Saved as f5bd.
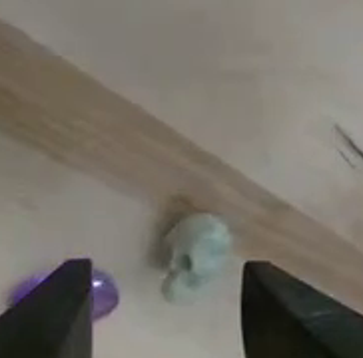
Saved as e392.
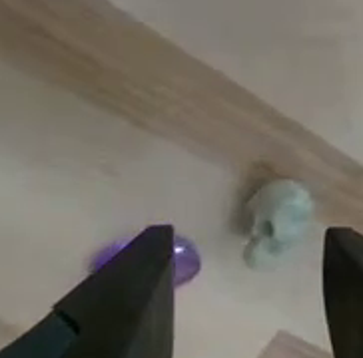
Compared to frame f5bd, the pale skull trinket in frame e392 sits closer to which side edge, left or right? right
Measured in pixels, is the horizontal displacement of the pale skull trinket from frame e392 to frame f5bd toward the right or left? left
